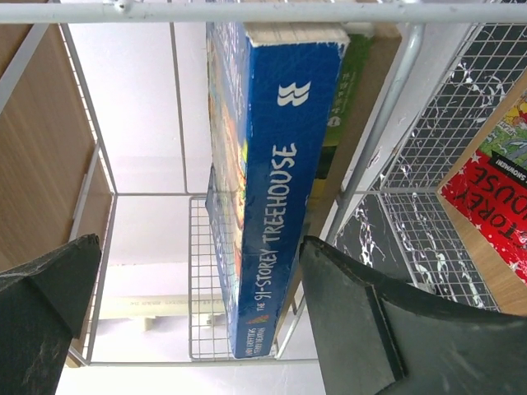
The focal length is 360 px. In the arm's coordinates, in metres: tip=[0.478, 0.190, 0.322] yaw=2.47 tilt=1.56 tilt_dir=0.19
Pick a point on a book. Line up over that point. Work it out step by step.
Book: at (274, 61)
Where the gripper would land: (196, 243)
Error right in the picture ~ -0.058 m (measured parallel to the ground, though from here the point appears right of the landing spot)
Error up in the picture ~ 0.064 m
Picture right, in the arm's axes = (cos(yaw), sin(yaw)) = (cos(2.47), sin(2.47)) = (-0.783, 0.622)
Picture up, in the arm's axes = (-sin(yaw), cos(yaw)) = (-0.622, -0.783)
Move = error right * picture right + error up * picture up = -0.058 * (-0.783, 0.622) + 0.064 * (-0.622, -0.783) = (0.006, -0.086) m
New position = tip + move = (0.478, 0.190) + (0.006, -0.086) = (0.484, 0.104) m
Length of the move = sqrt(0.006**2 + (-0.086)**2) = 0.086 m
Lined up before the move (within 0.02 m)? 0.086 >= 0.02, so no
